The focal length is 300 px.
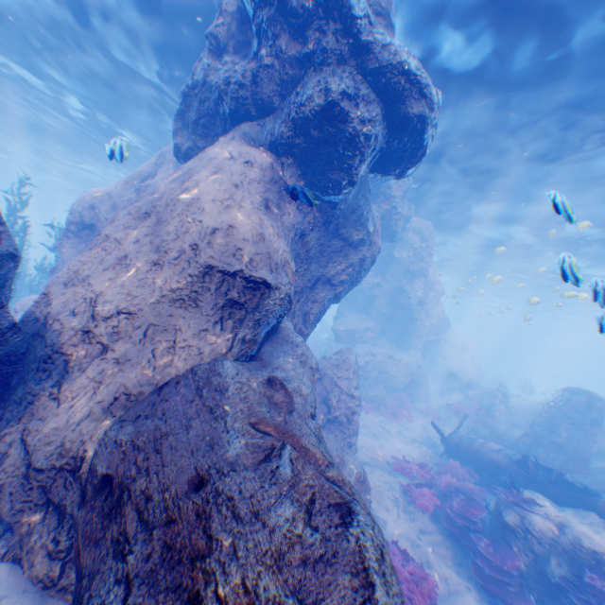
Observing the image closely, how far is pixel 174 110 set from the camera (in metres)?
14.6

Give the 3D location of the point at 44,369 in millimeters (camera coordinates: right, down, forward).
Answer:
(-3762, 973, 4418)

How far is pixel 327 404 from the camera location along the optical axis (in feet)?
36.6

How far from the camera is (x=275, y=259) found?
5930 mm

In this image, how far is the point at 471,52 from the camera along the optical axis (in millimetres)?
8508

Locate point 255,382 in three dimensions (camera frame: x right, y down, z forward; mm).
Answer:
(-744, 1270, 4809)

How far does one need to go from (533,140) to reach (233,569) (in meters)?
15.2

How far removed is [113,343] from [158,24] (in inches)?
444

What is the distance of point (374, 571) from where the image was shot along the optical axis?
8.05ft

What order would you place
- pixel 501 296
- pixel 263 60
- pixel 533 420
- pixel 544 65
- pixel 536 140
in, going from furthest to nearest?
pixel 501 296 → pixel 533 420 → pixel 536 140 → pixel 544 65 → pixel 263 60

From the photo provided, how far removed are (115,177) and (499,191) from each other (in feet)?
97.2

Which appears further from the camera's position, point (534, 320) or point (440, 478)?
point (534, 320)

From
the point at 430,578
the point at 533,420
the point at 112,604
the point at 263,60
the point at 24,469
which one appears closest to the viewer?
the point at 112,604

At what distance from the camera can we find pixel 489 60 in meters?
8.64

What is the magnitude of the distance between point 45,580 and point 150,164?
12100mm

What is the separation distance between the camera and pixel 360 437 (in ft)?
47.1

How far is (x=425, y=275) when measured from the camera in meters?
21.0

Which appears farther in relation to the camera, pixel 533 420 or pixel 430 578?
pixel 533 420

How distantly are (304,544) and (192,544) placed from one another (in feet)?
3.20

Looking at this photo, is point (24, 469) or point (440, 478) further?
point (440, 478)

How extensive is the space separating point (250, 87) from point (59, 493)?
8163mm

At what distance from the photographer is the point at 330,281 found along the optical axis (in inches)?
392

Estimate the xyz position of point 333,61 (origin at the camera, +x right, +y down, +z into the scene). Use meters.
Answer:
(0.63, -4.93, 6.20)
